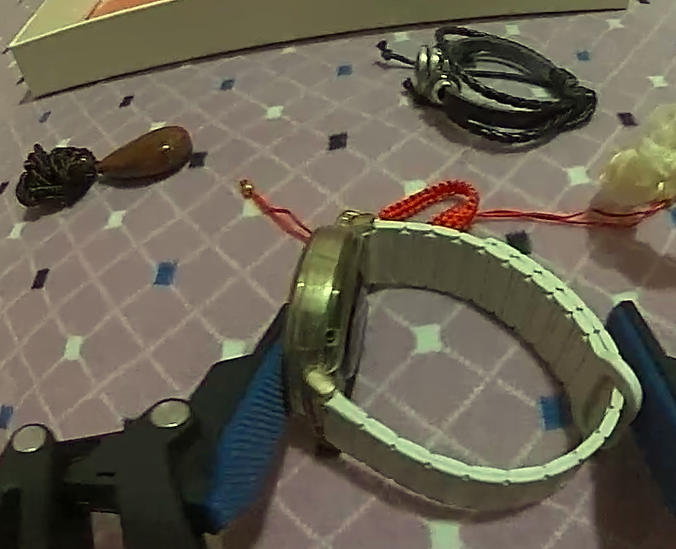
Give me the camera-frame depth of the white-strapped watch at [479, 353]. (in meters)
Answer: 0.124 metres
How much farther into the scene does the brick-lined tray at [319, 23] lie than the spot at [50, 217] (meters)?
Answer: 0.038 metres
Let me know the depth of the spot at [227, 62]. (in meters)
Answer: 0.229 metres
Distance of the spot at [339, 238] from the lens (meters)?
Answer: 0.110 metres
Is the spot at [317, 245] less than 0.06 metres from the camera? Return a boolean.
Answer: false
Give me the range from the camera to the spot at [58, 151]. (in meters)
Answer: 0.184 metres
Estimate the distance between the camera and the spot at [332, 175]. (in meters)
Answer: 0.170 metres
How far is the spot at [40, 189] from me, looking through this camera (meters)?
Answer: 0.179 metres
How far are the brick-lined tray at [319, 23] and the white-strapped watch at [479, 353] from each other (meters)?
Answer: 0.172 metres
